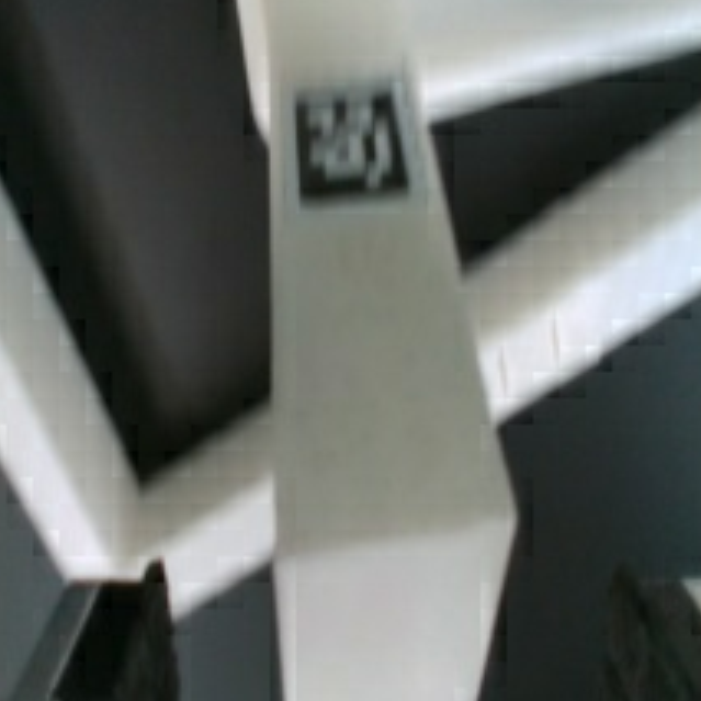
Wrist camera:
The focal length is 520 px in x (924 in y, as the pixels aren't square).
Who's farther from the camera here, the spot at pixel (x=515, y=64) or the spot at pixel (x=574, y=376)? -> The spot at pixel (x=574, y=376)
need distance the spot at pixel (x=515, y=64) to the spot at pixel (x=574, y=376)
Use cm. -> About 9.5 centimeters
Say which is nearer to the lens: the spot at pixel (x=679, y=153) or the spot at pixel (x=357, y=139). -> The spot at pixel (x=357, y=139)
